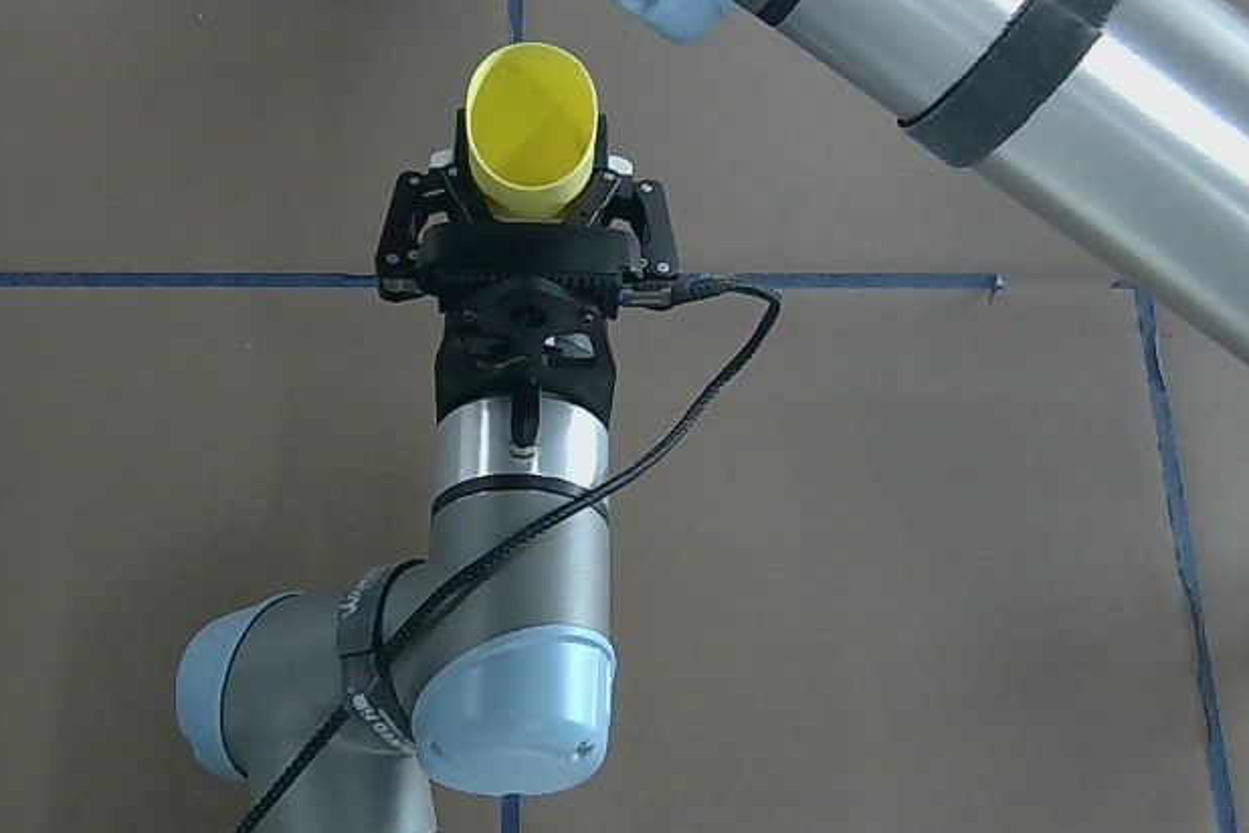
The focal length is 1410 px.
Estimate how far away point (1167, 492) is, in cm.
85.2
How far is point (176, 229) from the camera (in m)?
0.907
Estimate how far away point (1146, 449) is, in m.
0.861
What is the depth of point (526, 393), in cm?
57.0
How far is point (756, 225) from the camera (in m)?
0.910
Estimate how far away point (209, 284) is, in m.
0.896
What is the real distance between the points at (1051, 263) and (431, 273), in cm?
51.0
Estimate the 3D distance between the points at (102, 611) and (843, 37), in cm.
58.9
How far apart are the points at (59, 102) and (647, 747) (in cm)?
57.0
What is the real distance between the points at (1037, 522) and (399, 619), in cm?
45.7
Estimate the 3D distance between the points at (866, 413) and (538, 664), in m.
0.406
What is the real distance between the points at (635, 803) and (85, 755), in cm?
30.9
